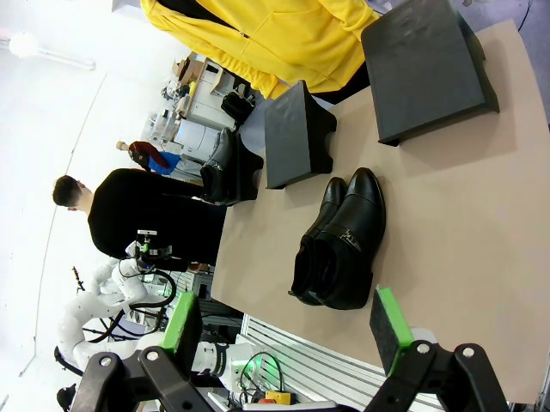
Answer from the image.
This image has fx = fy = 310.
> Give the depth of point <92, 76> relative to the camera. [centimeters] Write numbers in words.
four hundred seventy-six centimetres
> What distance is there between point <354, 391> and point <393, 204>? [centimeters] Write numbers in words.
forty-five centimetres
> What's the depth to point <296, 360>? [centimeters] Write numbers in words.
eighty-seven centimetres
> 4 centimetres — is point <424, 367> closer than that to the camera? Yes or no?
no
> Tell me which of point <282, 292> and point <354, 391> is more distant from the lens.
point <282, 292>
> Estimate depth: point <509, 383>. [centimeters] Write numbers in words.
twenty-six centimetres
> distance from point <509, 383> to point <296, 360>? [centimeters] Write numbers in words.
sixty-nine centimetres
